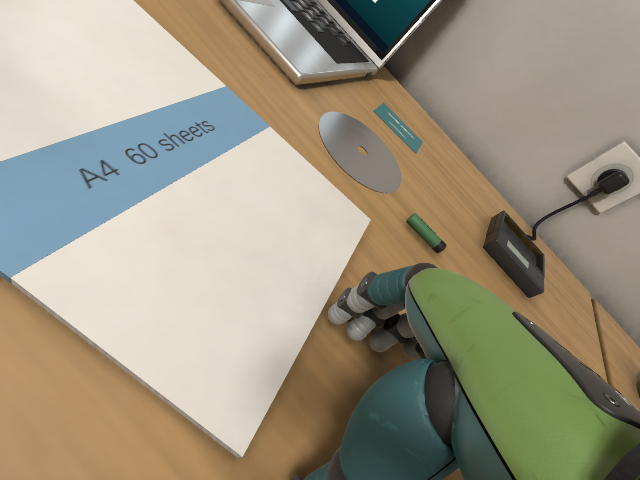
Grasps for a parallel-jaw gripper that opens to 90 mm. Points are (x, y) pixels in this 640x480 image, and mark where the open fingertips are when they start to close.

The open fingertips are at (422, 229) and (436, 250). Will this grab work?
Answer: No

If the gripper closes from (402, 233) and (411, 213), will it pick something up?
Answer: No

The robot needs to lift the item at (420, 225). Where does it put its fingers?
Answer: [[403, 213], [445, 256]]

